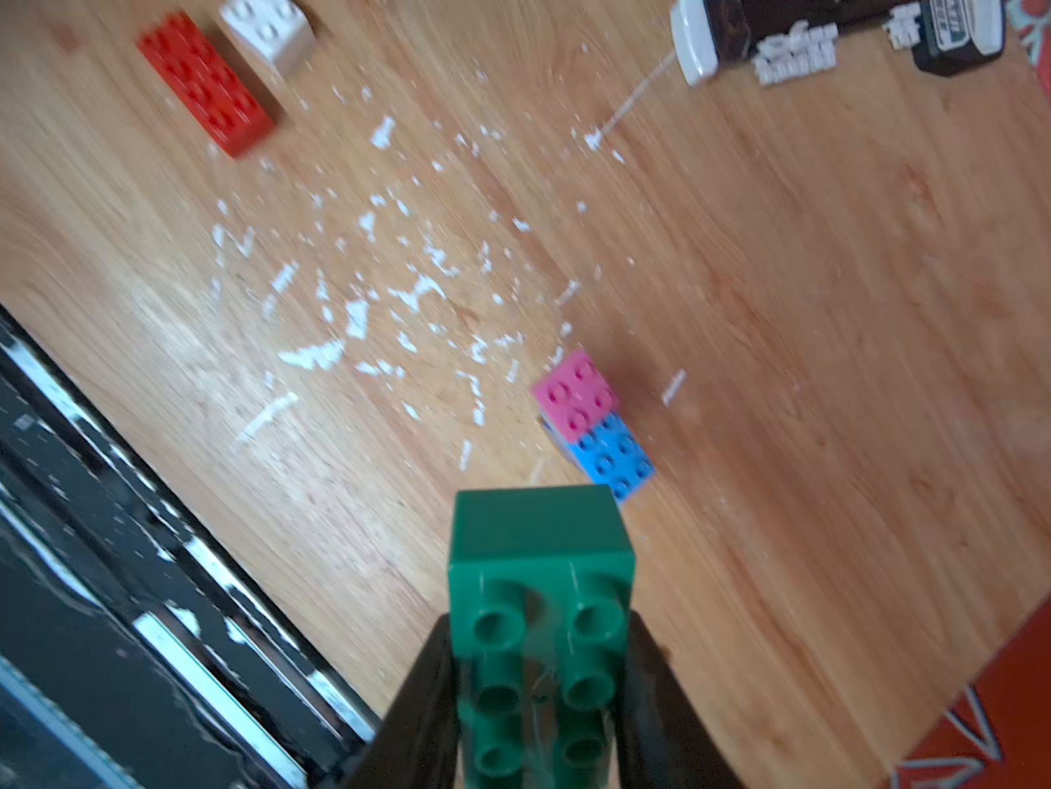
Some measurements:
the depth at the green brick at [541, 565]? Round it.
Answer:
3 inches
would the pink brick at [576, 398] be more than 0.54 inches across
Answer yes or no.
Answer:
yes
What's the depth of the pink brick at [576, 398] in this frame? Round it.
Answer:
9 inches
